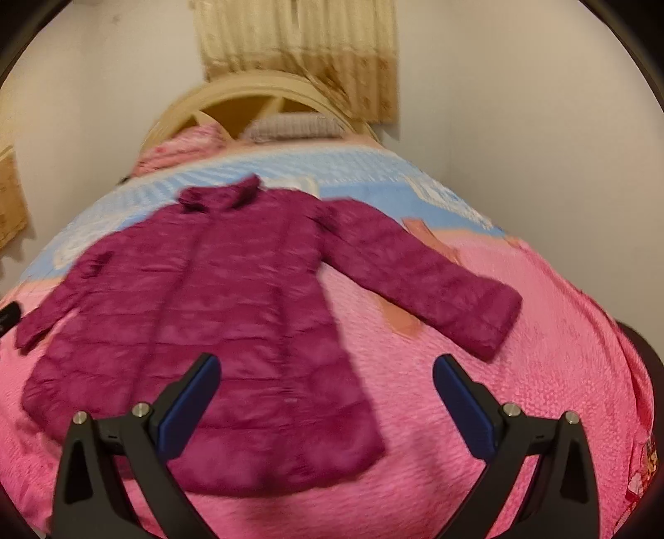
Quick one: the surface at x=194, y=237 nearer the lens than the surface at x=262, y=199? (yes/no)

Yes.

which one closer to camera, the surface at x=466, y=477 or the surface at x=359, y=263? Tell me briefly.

The surface at x=466, y=477, it seems.

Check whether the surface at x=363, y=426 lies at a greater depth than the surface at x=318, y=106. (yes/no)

No.

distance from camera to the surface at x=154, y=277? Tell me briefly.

31.0cm.

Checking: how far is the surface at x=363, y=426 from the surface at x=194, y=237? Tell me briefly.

About 39.2cm, straight-line.

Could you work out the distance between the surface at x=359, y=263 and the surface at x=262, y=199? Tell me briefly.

Close to 29.5cm.

